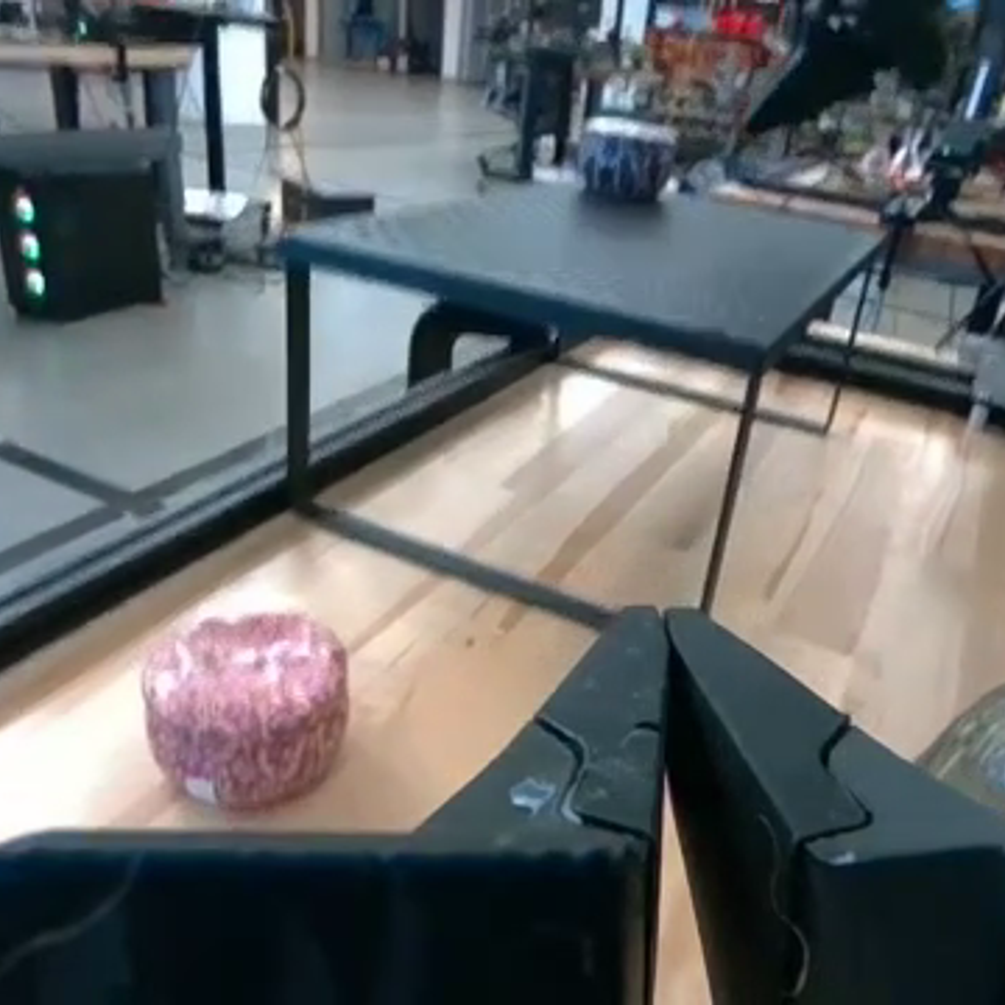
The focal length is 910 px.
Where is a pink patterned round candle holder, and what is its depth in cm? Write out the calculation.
Pixel: (247, 674)
Edge pixels: (147, 717), (348, 704)
Size in pixels = sqrt((348 - 147)^2 + (717 - 704)^2) = 201 px
Physical size ≈ 5.9 cm
Distance from the camera = focal length * physical size / size in pixels = 910 * 5.9 / 201 = 26.7 cm
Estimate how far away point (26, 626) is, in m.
0.34
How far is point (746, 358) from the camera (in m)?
0.33
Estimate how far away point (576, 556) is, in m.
0.45
